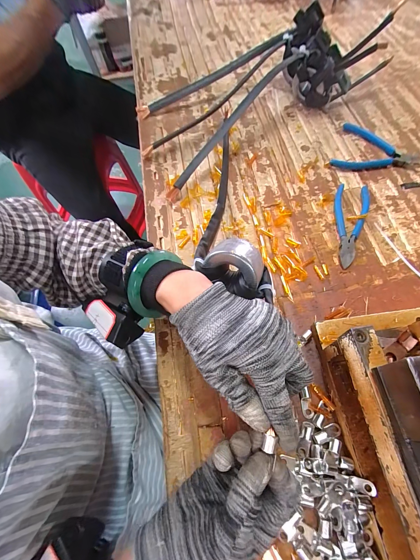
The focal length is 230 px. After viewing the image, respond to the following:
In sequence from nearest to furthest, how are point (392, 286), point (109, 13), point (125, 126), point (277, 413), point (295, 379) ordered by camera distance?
point (277, 413), point (295, 379), point (392, 286), point (125, 126), point (109, 13)

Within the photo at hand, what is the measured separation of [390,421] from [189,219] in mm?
336

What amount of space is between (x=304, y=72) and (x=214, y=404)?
1.820ft

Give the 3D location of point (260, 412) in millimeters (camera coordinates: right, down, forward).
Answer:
(38, 98, 154)

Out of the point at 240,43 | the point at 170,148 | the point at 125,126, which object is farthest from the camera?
the point at 125,126

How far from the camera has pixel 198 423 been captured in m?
0.23

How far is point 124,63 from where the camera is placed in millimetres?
1506

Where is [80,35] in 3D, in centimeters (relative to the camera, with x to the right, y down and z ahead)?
(-65.8, -125.3, 151.8)

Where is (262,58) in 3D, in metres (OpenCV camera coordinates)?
(0.101, -0.390, 0.479)

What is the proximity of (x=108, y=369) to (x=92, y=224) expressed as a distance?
0.676 ft

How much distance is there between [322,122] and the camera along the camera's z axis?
465mm

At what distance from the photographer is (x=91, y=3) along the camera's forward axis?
56.6 centimetres

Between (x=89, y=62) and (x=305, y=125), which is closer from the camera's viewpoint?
(x=305, y=125)

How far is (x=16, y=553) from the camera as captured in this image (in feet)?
0.44

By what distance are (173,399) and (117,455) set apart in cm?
11.5

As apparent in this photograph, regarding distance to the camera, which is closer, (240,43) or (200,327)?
(200,327)

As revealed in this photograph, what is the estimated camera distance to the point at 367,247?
1.059 ft

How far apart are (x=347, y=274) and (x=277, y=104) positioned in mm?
390

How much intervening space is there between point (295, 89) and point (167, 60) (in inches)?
11.18

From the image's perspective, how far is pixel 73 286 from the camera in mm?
254

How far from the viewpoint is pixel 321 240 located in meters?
0.34

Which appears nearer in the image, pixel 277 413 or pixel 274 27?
pixel 277 413

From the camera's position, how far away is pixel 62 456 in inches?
6.49
